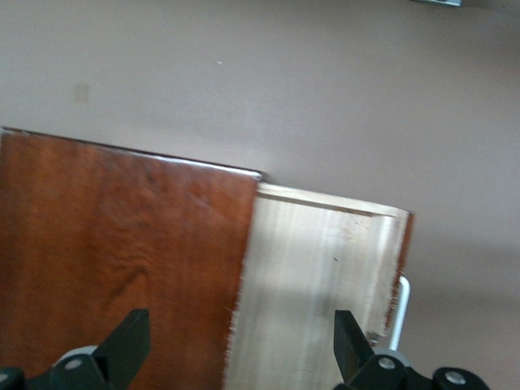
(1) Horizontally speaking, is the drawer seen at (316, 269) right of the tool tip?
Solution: yes
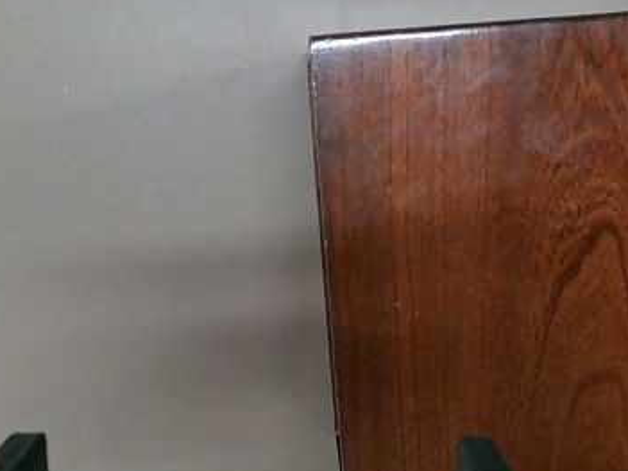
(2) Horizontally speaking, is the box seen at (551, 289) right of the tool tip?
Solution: yes
